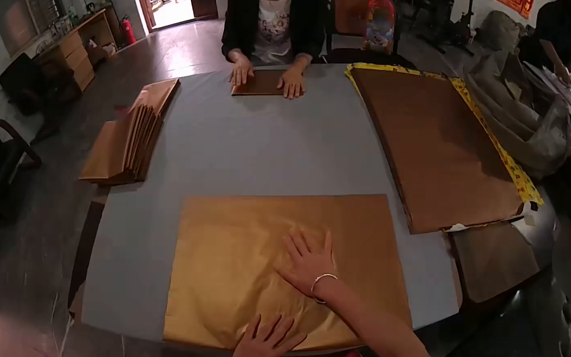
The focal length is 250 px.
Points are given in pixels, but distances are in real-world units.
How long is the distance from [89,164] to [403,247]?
92.3 centimetres

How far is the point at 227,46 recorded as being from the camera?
0.97m

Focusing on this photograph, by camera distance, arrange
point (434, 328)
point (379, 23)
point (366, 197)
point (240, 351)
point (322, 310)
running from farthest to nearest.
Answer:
1. point (379, 23)
2. point (434, 328)
3. point (366, 197)
4. point (322, 310)
5. point (240, 351)

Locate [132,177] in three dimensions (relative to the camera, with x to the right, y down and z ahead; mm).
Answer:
(-402, -9, 567)

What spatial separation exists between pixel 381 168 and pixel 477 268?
0.38 m

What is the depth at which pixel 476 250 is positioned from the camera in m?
0.49

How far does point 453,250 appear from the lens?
19.43 inches

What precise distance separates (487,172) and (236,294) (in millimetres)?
825

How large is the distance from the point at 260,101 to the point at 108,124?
53.7cm

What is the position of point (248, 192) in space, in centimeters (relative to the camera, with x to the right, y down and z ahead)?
(-9.1, 3.3, 60.2)

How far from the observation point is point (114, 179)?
1.854ft

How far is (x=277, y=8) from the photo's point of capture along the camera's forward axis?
841 mm

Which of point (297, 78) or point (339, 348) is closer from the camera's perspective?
point (339, 348)

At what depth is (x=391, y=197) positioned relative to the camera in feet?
1.92

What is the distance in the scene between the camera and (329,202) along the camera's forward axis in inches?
23.04

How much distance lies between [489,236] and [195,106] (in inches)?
39.49

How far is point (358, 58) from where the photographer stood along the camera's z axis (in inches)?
47.73

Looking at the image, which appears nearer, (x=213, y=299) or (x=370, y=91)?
(x=213, y=299)

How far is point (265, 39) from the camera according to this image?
3.100 feet

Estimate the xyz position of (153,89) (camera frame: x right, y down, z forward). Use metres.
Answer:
(-0.524, -0.361, 0.850)

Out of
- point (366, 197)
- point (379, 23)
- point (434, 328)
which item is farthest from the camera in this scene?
point (379, 23)

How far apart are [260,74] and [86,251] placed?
32.11 inches
